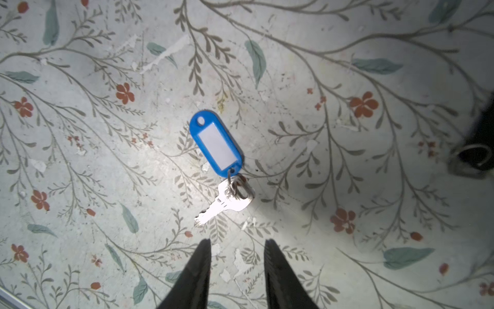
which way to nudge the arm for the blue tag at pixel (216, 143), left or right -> left
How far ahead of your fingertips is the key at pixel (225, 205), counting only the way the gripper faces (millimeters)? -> approximately 39 millimeters
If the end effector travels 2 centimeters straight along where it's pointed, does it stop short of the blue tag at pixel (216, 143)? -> yes
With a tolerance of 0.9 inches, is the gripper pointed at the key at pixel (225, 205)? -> yes
